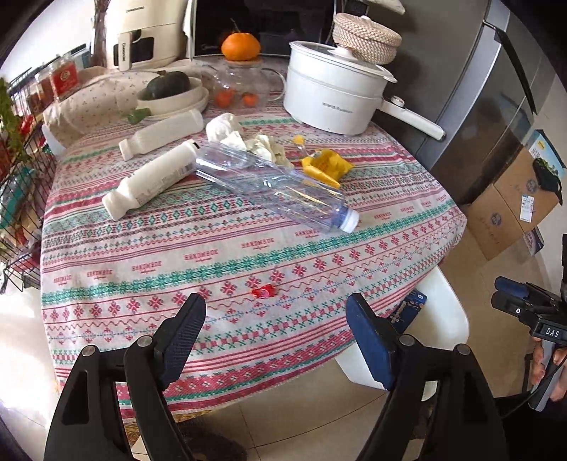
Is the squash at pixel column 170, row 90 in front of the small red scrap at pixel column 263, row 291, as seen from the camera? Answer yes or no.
no
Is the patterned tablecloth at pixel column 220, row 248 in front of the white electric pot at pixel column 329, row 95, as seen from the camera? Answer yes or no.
yes
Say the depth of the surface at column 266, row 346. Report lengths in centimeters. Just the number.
21.3
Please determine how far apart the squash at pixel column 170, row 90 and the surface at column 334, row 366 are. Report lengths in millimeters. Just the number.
753
